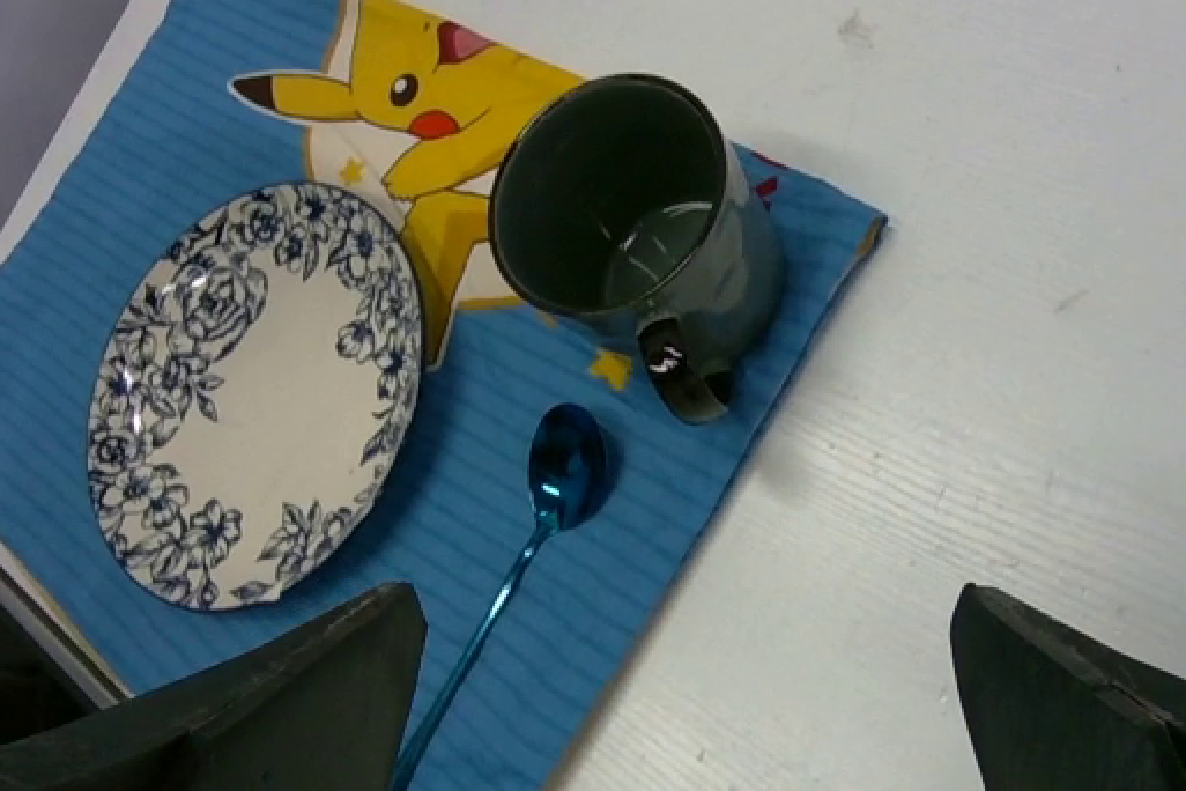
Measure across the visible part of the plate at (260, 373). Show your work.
Actual size ~ 21.4 cm
Edge pixels: (168, 601), (339, 189)
Size in pixels = sqrt((339 - 168)**2 + (601 - 189)**2) = 446 px
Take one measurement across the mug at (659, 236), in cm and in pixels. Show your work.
Actual size ~ 11.3 cm
Edge pixels: (522, 132), (769, 319)
Size in pixels = sqrt((769 - 522)**2 + (319 - 132)**2) = 310 px
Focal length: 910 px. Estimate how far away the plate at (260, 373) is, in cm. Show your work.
Depth = focal length * actual size / size in pixels = 910 * 21.4 / 446 = 43.7 cm
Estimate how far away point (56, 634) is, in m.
0.474
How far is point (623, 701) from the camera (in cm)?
35.6
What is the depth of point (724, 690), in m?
0.342
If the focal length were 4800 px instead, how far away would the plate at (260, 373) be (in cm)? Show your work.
Depth = focal length * actual size / size in pixels = 4800 * 21.4 / 446 = 230.3 cm
